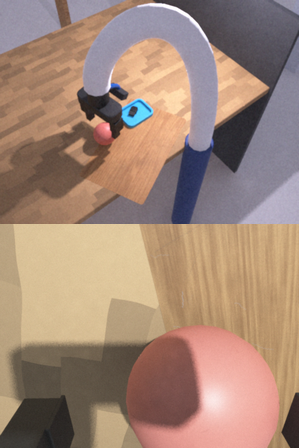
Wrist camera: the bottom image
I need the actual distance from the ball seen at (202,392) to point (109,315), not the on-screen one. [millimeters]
75

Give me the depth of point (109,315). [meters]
0.138

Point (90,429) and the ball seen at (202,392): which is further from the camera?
point (90,429)

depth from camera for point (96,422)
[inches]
7.1

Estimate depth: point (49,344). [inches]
5.8

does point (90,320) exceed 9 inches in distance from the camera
No.

